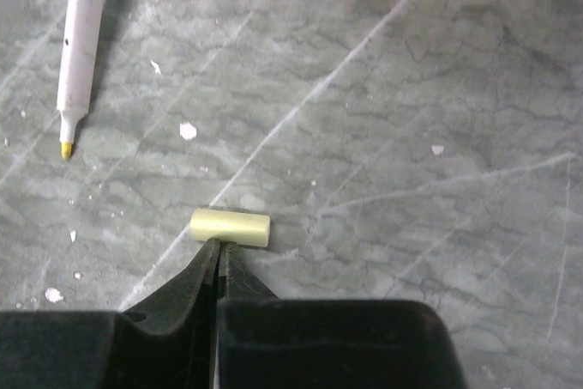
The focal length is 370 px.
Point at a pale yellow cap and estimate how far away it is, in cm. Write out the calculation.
Position in the image: (230, 227)
Endpoints: (190, 223), (269, 232)
Size in pixels = √((269 − 190)² + (232 − 223)²) = 80 px
Actual size ≈ 3.2 cm
Distance = focal length × actual size ÷ size in pixels = 370 × 3.2 ÷ 80 = 14.8 cm
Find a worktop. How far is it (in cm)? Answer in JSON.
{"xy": [423, 171], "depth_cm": 14.2}
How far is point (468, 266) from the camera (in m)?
0.141
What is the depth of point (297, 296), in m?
0.151
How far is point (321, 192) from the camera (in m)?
0.147
